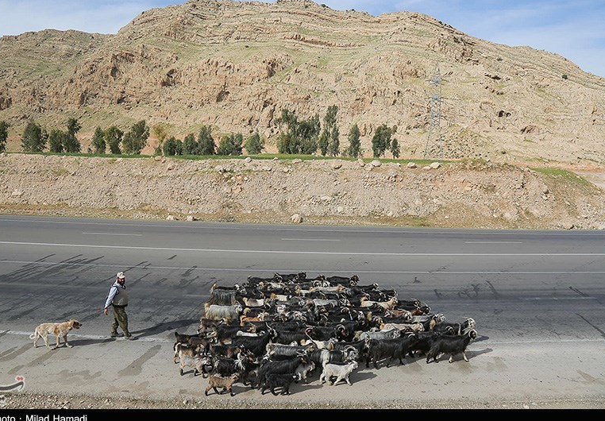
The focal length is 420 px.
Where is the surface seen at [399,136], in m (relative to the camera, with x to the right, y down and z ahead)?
(17.07, -13.05, 74.61)

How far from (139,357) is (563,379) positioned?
31.8 ft

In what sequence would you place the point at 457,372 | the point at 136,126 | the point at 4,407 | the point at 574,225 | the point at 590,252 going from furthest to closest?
the point at 136,126, the point at 574,225, the point at 590,252, the point at 457,372, the point at 4,407

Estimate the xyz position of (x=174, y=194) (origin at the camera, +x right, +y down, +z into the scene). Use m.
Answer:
(-11.08, -1.41, 36.49)

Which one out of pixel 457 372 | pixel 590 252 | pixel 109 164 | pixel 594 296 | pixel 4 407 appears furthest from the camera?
pixel 109 164

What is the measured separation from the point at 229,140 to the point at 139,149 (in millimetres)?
15278

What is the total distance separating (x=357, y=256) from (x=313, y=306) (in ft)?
29.7

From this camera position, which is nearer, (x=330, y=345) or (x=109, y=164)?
(x=330, y=345)

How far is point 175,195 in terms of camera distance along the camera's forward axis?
36.4 m

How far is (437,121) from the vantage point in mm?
72732

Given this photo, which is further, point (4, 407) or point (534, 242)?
point (534, 242)

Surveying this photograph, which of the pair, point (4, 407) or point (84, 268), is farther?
point (84, 268)

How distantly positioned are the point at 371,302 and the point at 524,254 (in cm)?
1321

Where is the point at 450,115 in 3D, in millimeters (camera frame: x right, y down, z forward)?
(26497, -16994, 76133)

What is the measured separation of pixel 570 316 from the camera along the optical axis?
13.7 meters

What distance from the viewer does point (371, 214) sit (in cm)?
3410

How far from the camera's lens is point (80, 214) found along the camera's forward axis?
111 feet

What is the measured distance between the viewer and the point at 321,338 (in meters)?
10.6

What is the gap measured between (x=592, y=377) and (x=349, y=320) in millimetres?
5648

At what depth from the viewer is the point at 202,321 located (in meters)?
11.2

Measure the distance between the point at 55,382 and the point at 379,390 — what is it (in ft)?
22.0

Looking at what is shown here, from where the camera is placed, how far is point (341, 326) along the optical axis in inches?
432

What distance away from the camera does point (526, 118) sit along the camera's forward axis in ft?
256
